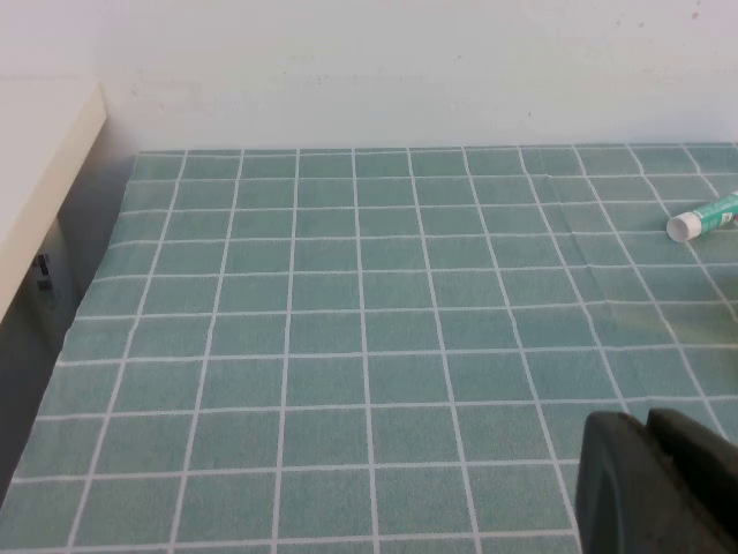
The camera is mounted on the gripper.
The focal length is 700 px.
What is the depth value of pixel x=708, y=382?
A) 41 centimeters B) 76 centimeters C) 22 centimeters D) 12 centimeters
A)
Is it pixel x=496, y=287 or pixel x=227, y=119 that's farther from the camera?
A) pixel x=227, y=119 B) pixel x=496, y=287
A)
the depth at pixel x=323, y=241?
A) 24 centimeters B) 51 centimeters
B)
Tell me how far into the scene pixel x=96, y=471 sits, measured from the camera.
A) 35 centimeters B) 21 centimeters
A)
